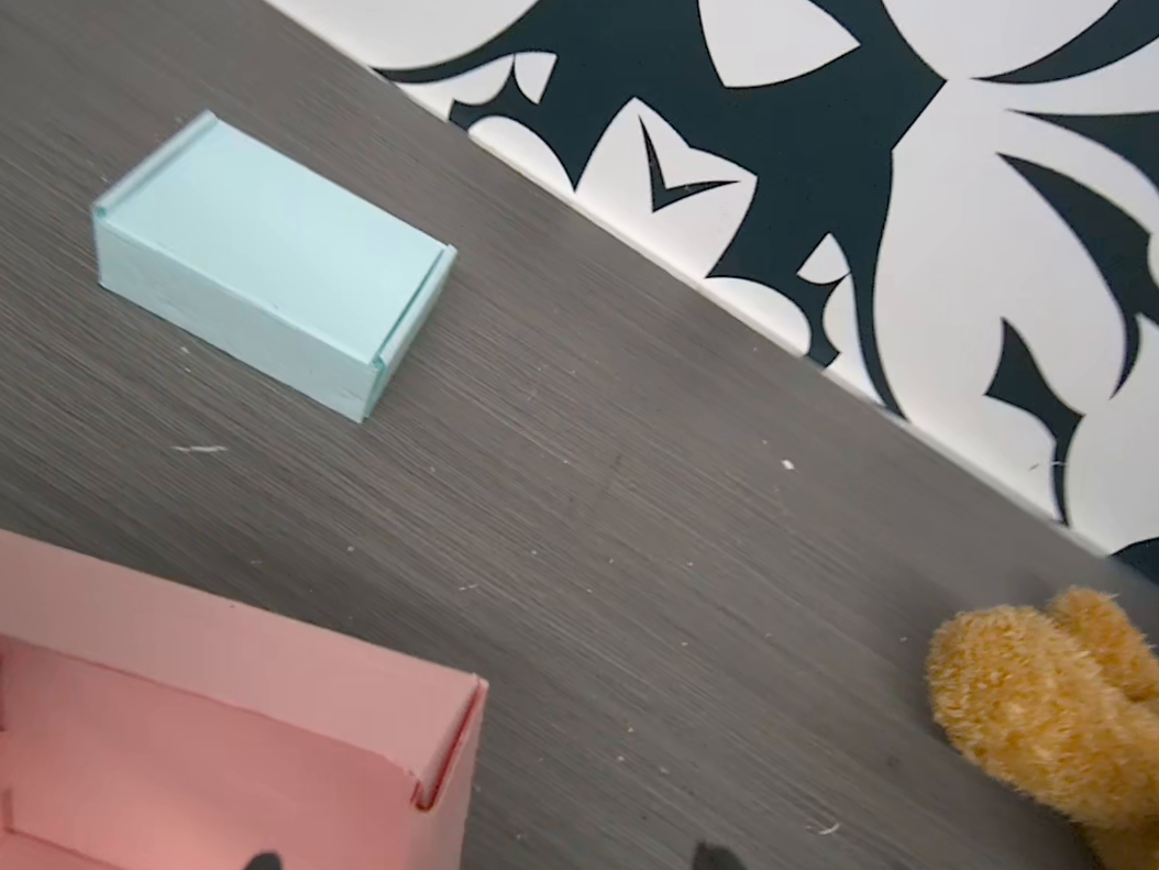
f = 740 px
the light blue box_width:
11 cm
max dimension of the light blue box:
16 cm
